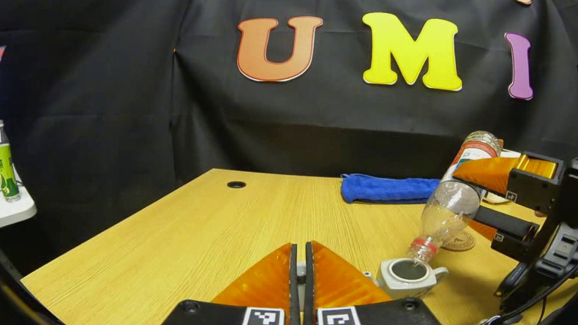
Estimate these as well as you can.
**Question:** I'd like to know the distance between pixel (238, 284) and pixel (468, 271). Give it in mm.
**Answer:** 327

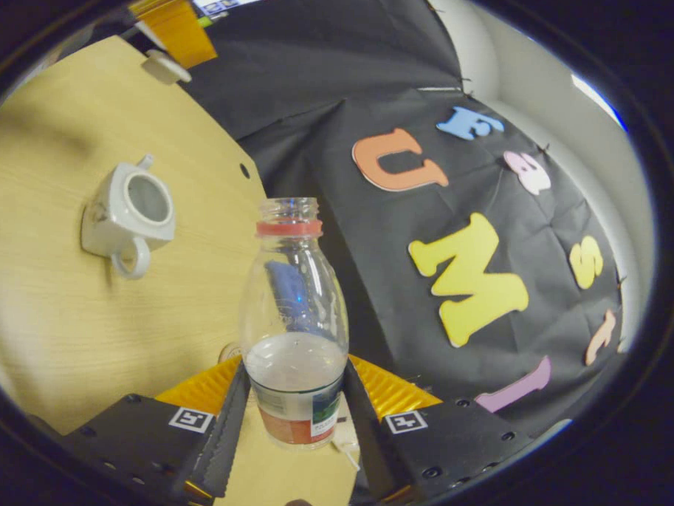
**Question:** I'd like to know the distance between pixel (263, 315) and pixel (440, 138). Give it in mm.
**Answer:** 1173

